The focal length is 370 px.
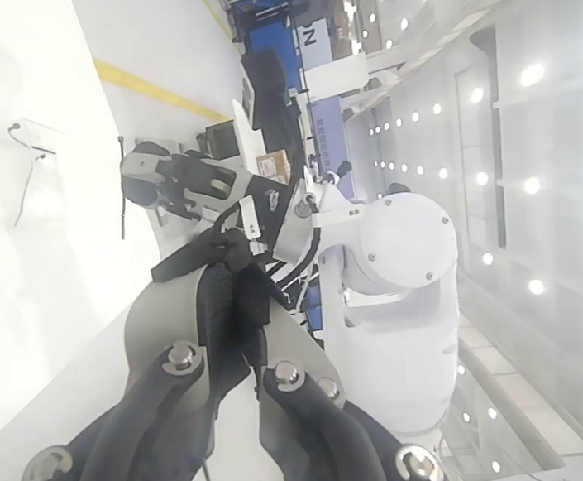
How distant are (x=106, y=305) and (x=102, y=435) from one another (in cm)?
40.0

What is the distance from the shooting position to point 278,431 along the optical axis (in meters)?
0.085

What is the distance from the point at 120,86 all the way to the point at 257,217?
6.824 ft

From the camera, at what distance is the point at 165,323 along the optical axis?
0.345 ft

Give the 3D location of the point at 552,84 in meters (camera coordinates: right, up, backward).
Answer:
(3.143, 1.868, -5.303)

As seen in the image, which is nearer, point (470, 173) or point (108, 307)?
point (108, 307)

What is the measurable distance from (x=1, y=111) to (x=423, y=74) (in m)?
7.336

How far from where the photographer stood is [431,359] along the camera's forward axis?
1.069 feet

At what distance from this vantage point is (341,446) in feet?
0.233

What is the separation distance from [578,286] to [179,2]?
553.9 centimetres

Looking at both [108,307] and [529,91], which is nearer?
[108,307]

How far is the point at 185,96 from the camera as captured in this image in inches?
119.36

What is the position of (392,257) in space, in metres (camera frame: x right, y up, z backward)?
(0.072, -0.015, -0.290)

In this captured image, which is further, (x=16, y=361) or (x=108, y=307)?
(x=108, y=307)

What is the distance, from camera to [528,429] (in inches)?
201.15

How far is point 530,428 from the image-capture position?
16.692 ft

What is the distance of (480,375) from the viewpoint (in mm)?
5843
